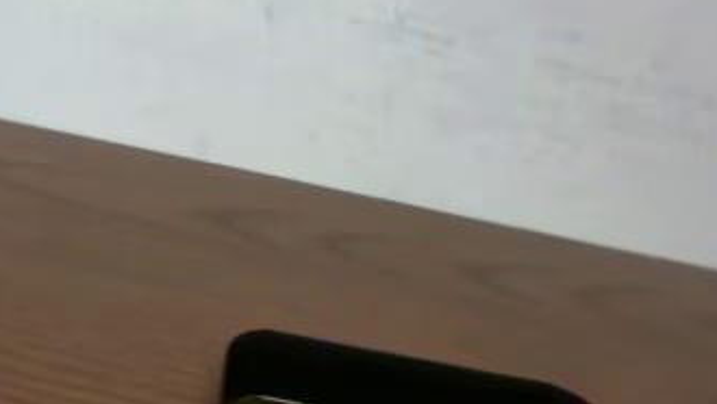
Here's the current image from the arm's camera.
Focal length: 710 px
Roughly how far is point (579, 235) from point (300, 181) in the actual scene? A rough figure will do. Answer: around 25 centimeters
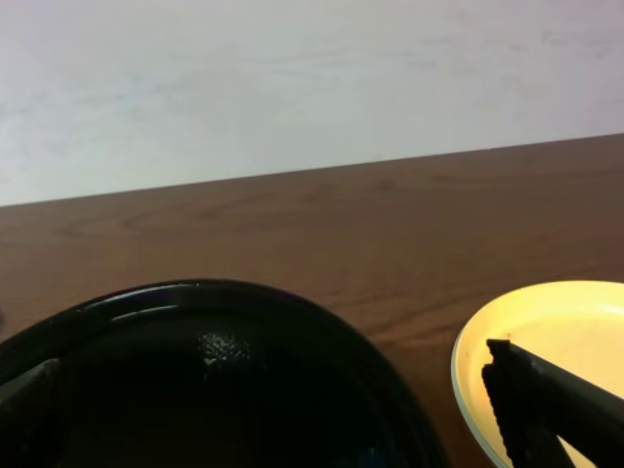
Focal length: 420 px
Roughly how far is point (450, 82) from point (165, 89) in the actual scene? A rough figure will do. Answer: around 37 centimeters
